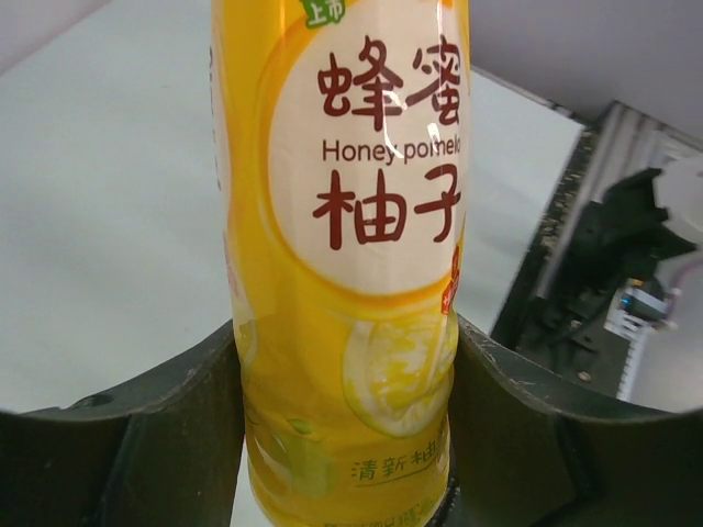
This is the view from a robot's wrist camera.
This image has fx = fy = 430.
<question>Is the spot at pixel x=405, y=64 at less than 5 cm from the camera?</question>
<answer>no</answer>
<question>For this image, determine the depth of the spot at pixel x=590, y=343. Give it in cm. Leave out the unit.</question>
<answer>47.6</answer>
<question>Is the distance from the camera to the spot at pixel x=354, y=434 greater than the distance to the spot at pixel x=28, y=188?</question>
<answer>no</answer>
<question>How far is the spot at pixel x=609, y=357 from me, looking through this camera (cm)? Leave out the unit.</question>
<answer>47.6</answer>
